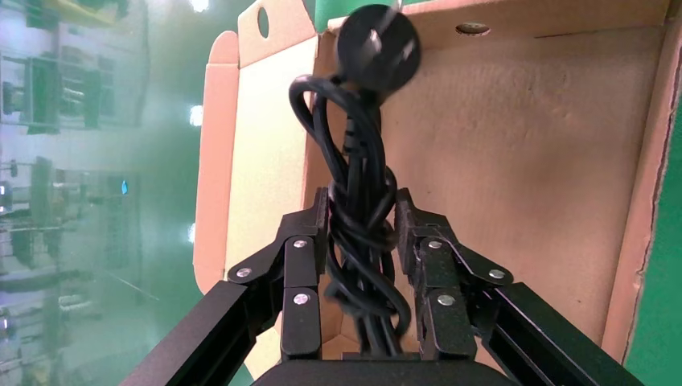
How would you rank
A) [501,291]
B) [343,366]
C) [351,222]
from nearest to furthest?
1. [343,366]
2. [501,291]
3. [351,222]

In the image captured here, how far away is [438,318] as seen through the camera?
0.089 meters

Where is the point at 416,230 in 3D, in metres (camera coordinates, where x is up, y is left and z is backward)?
(-0.013, -0.028, -0.133)

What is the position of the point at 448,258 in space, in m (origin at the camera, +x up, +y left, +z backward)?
(-0.020, -0.035, -0.115)

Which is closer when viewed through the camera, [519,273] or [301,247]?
[301,247]

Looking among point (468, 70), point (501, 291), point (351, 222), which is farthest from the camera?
point (468, 70)

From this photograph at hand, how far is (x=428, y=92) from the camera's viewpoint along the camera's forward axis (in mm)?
228

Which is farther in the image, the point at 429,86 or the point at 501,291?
the point at 429,86

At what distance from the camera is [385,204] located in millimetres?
157

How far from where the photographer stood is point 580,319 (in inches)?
7.34

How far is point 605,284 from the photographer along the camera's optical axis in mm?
178

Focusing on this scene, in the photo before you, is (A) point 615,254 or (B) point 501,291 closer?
(B) point 501,291

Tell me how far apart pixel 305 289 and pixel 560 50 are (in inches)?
7.29

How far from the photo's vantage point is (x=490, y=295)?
10.5cm

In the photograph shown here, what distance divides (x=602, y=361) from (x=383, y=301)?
0.089 m

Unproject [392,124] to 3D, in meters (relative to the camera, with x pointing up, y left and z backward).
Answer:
(0.051, -0.035, -0.246)

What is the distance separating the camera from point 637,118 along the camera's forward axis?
0.553ft

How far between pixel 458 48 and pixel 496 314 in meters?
0.171

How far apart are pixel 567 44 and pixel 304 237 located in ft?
0.565

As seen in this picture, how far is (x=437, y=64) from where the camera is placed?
224 mm

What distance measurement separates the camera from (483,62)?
20.6cm

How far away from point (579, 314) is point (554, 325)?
0.413 ft

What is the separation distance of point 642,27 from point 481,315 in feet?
0.532
